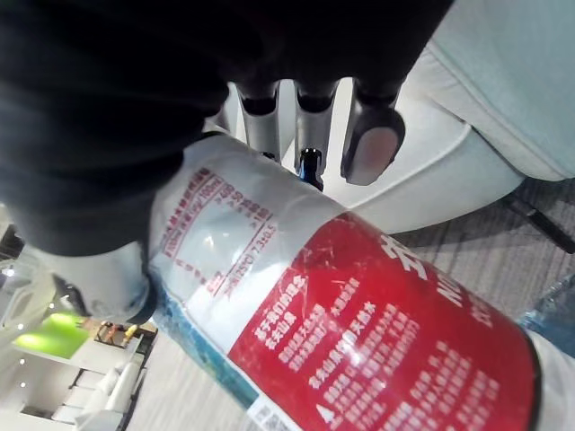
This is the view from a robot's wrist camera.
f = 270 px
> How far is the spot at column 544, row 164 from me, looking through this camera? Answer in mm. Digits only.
294
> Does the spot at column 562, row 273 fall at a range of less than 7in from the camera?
Nope.
